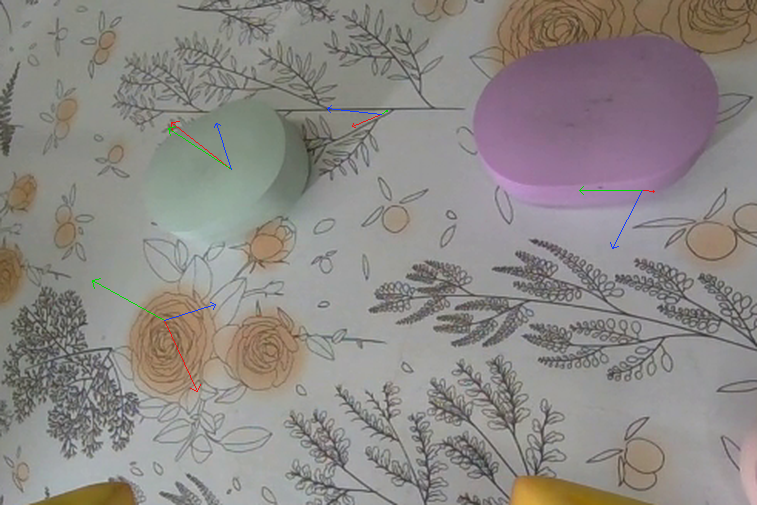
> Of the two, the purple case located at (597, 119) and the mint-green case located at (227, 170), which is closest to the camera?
Measured from the camera, the closer of the purple case located at (597, 119) and the mint-green case located at (227, 170) is the purple case.
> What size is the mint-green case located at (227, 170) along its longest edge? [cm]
The estimated length of the mint-green case located at (227, 170) is 6.1 centimeters.
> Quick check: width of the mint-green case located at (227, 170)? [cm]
Measured across, the mint-green case located at (227, 170) comes to 4.3 centimeters.
